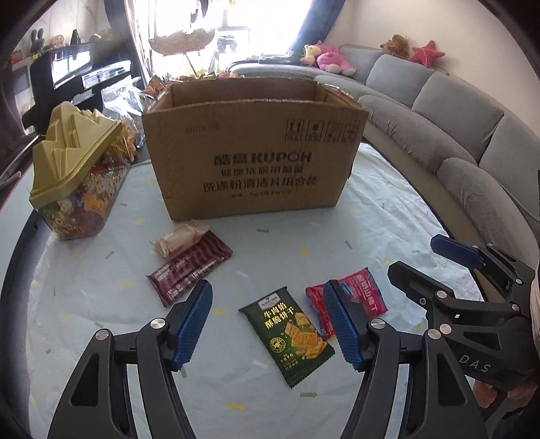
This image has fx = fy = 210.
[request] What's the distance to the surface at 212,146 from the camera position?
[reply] 18.3 centimetres.
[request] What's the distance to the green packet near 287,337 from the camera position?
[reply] 16.5 centimetres.
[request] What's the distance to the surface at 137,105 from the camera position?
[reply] 40.6 centimetres.
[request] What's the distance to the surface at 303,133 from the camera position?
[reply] 18.9 centimetres.
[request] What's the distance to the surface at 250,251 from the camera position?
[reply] 23.5 centimetres.
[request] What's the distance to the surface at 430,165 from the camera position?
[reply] 66.5 centimetres.
